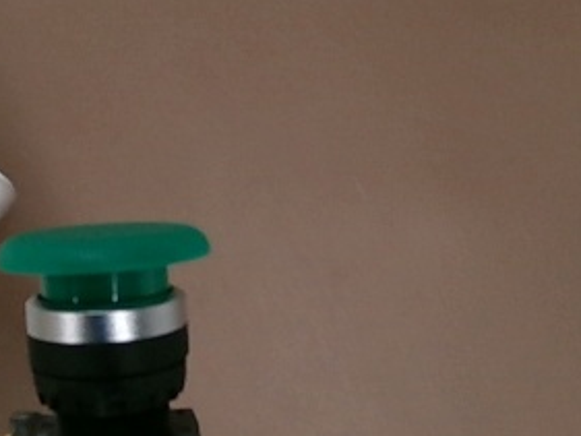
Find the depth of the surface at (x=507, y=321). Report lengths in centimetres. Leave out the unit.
41.9
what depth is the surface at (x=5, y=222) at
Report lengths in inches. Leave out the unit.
14.6
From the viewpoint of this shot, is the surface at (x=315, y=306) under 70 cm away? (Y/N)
Y
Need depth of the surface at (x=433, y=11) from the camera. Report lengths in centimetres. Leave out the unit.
41.8
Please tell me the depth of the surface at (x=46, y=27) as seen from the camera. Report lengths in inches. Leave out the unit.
14.9
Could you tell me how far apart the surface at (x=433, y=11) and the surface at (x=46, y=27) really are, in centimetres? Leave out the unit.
19.3
